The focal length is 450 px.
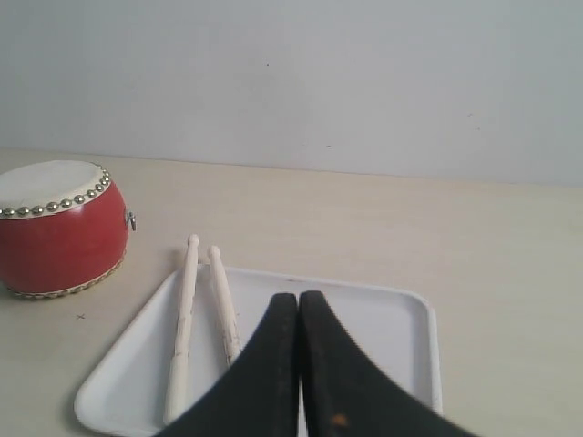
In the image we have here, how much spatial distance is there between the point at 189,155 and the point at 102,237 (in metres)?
0.33

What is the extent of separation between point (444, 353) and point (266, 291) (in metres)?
0.17

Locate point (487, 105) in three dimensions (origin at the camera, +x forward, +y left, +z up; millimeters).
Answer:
(602, -264, 129)

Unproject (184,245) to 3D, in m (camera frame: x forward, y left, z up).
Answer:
(0.519, 0.121, -0.050)

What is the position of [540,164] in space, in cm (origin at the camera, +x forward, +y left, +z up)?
(62.9, -34.8, 5.2)

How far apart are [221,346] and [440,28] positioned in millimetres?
459

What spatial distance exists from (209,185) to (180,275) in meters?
0.22

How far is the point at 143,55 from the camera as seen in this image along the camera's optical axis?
66.4 cm

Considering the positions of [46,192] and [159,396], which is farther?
[46,192]

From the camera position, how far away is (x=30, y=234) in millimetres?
389

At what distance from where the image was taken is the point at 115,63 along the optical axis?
0.68 metres

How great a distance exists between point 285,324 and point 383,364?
0.993 ft

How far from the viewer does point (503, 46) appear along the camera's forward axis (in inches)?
22.21

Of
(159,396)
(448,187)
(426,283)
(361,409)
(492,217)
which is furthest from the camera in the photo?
(448,187)

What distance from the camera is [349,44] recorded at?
1.963 ft

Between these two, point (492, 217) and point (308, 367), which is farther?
point (492, 217)

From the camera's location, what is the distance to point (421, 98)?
61.5 cm

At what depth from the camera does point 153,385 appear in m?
0.35

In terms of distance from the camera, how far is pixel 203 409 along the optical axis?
0.218 feet

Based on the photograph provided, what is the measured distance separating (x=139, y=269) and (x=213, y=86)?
31.1 centimetres

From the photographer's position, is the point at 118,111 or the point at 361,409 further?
the point at 118,111

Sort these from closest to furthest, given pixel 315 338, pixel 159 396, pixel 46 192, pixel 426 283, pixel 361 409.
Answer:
1. pixel 361 409
2. pixel 315 338
3. pixel 159 396
4. pixel 46 192
5. pixel 426 283

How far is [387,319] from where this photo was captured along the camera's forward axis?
414mm
